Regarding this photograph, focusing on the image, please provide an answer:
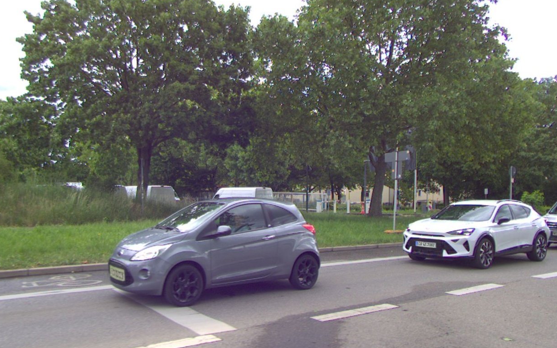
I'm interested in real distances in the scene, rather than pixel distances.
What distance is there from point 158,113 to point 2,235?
14084mm

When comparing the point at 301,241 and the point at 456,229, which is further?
the point at 456,229

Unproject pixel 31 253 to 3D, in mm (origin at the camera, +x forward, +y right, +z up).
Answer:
(8406, -4961, -1527)

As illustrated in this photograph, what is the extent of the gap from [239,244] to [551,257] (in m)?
8.90

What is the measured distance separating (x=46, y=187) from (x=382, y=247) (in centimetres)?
1370

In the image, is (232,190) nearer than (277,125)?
No

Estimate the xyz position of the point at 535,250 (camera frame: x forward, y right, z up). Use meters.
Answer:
(12.46, 6.61, -1.95)

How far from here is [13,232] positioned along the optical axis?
967cm

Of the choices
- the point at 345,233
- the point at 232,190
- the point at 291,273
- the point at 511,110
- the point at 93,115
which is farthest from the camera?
the point at 232,190

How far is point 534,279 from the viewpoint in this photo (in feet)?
28.3

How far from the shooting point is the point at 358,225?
16.6 meters

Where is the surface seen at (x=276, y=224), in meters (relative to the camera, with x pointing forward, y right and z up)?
(7.29, -0.04, -0.80)

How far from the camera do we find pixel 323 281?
7.81m

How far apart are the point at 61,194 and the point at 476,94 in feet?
61.6

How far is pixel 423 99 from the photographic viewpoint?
62.9ft

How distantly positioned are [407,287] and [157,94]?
47.4ft

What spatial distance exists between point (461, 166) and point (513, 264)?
34877 mm

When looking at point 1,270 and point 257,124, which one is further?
point 257,124

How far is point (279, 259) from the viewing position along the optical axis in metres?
7.21

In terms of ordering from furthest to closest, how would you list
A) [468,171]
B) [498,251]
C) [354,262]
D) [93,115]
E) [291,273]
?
[468,171], [93,115], [498,251], [354,262], [291,273]

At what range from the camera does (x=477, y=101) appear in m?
21.2

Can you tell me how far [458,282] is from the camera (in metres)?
8.16

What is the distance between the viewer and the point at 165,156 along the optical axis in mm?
56852
